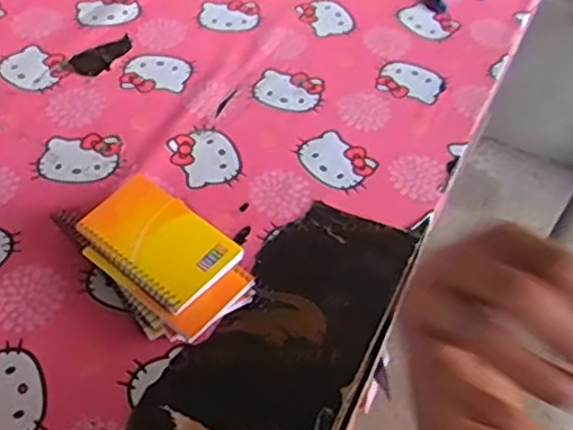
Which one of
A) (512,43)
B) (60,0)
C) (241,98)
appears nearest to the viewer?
(241,98)

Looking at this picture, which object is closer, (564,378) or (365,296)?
(564,378)

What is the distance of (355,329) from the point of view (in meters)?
0.609

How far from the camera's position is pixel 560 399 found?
28.5 centimetres

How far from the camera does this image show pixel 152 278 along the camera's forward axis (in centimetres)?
57.2

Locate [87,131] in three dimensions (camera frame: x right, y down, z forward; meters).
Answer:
(-0.219, -0.092, 0.740)

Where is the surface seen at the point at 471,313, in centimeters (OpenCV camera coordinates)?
(8.0, 4.3, 29.7)

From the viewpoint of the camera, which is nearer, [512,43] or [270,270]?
[270,270]

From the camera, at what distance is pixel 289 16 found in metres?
0.943

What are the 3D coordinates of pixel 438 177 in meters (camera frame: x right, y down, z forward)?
(0.169, -0.042, 0.764)

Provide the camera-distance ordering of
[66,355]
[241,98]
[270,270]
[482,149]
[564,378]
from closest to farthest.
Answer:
1. [564,378]
2. [66,355]
3. [270,270]
4. [241,98]
5. [482,149]

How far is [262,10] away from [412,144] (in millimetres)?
305

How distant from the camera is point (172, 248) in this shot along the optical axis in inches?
23.22

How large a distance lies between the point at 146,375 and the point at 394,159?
0.377 m

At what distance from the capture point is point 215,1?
94.2 cm

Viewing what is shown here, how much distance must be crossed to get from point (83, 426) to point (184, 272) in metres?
0.145

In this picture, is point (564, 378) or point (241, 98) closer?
point (564, 378)

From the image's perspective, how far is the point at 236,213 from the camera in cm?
68.7

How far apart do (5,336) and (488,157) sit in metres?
2.041

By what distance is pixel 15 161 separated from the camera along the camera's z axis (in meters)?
0.699

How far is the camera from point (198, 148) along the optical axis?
29.30 inches

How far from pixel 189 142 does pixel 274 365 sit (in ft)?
0.937

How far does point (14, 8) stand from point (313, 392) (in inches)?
25.50
